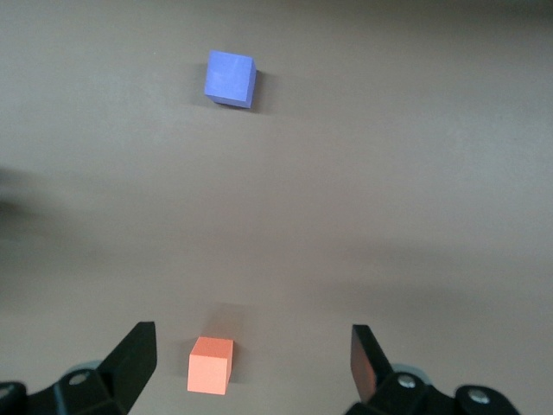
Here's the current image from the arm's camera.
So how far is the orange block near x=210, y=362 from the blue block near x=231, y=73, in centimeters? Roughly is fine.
My estimate is 44 cm.
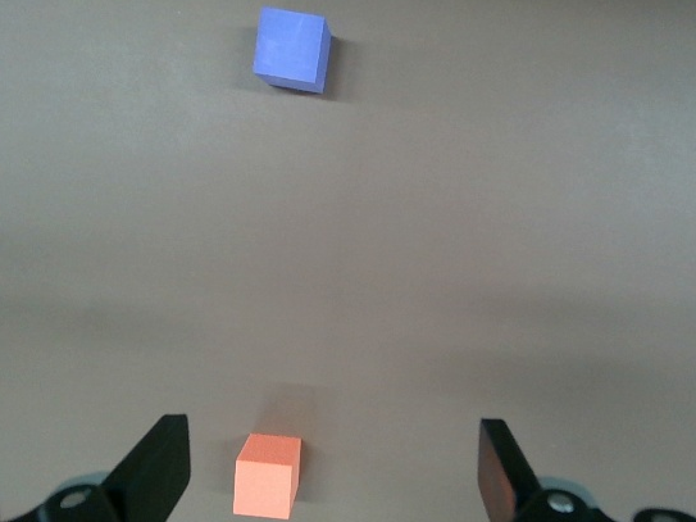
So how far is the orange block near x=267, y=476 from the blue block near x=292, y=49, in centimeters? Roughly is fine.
My estimate is 43 cm.
